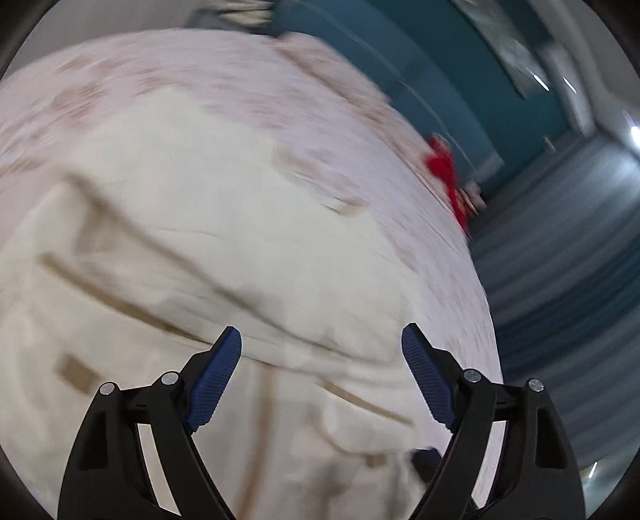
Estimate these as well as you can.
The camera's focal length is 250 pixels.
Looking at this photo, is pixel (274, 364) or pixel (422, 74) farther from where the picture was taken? pixel (422, 74)
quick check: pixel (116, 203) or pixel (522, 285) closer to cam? Pixel (116, 203) is nearer the lens.
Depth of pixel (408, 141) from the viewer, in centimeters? Maybe 120.0 cm.
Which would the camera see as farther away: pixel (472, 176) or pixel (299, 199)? The more distant is pixel (472, 176).
